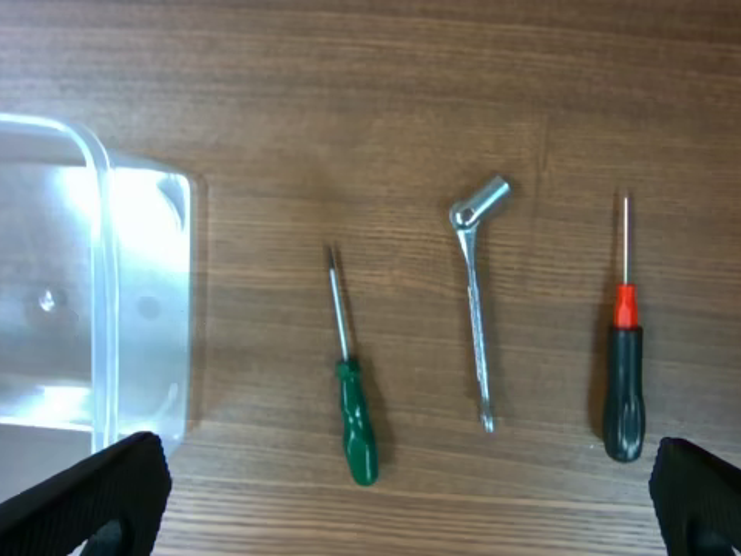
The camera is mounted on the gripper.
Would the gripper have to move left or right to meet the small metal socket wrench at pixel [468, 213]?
Right.
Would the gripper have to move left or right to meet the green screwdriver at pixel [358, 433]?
Left.
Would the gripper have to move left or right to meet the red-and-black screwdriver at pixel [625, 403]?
Right.
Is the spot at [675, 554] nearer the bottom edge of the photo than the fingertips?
Yes.
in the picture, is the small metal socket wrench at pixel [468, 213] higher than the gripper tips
Yes.
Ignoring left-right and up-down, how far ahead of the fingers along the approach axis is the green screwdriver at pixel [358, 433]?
14.7 centimetres.
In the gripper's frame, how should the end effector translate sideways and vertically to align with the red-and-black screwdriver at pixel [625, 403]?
Right by 11.6 centimetres and down by 10.4 centimetres.
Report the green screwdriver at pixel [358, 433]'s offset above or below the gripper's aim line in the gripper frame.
Down by 12.6 centimetres.
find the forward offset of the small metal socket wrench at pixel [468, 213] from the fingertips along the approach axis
19.1 centimetres.
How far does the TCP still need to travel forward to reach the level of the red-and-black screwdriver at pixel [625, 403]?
14.7 centimetres.
